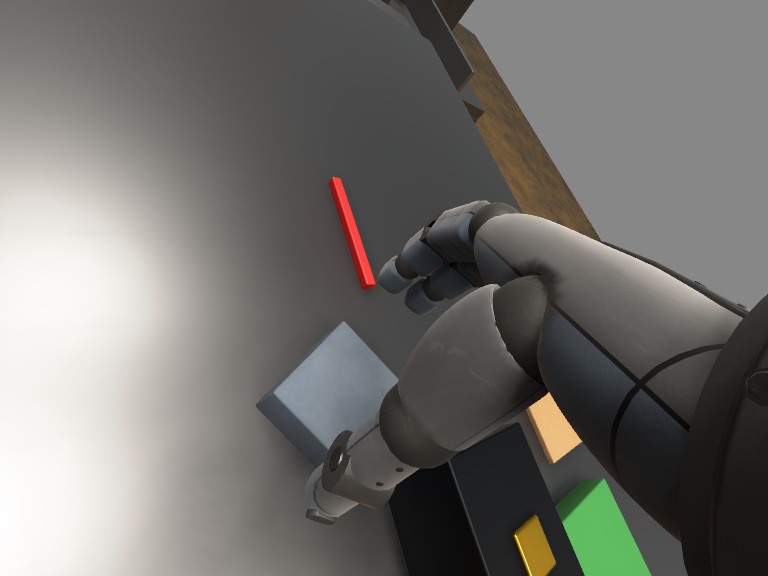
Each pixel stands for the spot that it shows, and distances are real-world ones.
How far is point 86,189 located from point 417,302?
0.252 meters

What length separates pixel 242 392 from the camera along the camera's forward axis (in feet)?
0.795

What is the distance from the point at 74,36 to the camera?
0.297 metres

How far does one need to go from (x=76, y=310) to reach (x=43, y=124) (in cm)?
15.0

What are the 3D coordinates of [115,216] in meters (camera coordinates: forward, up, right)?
(0.248, 0.052, -0.194)

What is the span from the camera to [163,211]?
0.270 metres

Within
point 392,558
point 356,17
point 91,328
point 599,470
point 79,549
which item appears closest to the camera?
point 79,549

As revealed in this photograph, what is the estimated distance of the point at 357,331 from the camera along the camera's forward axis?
325 mm

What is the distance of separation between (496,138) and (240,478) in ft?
13.152

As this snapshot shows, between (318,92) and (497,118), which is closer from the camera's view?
(318,92)

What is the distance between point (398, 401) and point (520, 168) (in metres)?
4.021

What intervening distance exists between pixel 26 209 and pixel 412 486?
1.033ft

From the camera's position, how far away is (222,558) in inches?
7.71

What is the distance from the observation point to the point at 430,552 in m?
0.231

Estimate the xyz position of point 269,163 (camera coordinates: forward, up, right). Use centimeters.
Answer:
(36.0, 13.1, -12.0)

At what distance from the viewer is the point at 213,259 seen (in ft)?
0.904

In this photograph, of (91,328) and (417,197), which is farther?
(417,197)

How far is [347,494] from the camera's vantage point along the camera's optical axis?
98 millimetres

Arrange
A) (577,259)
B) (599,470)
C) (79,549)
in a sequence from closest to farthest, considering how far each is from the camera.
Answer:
(577,259)
(79,549)
(599,470)

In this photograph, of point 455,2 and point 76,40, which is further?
point 455,2

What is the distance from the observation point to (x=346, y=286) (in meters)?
0.343

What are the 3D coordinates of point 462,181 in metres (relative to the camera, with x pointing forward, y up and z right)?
(0.614, 0.191, 0.141)

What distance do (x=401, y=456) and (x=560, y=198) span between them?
14.763 feet
